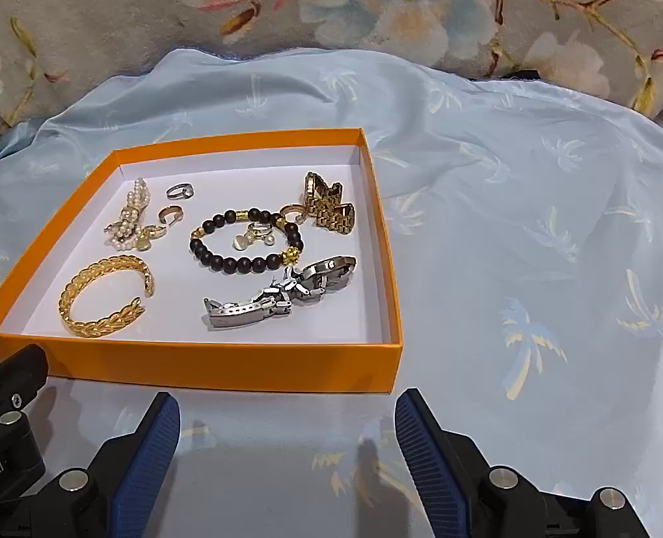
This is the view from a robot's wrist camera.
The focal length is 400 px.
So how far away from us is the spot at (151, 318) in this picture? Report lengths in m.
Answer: Its depth is about 0.192 m.
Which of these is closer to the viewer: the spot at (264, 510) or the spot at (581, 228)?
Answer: The spot at (264, 510) is closest.
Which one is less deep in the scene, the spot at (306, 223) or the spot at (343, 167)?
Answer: That's the spot at (306, 223).
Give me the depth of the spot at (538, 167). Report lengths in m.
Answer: Roughly 0.290 m from the viewpoint.
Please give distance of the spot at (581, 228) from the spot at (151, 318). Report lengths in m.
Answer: Just about 0.280 m.
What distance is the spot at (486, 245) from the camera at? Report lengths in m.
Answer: Close to 0.232 m.
